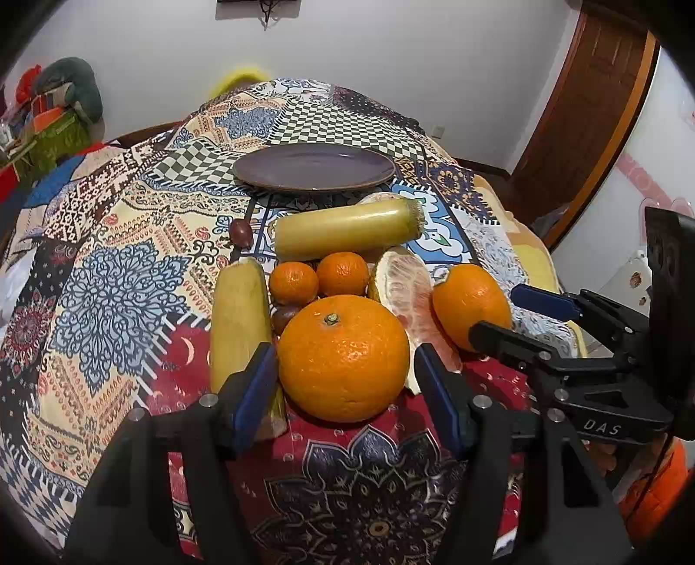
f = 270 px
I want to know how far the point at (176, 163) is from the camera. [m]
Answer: It's 0.256 metres away.
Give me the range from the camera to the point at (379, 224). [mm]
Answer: Maybe 190 millimetres.
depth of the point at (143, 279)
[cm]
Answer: Its depth is about 15.8 centimetres.
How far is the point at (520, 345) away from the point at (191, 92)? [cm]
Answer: About 160.4 centimetres.
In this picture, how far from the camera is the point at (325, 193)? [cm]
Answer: About 23.6 centimetres from the camera.
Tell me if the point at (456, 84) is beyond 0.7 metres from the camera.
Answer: yep
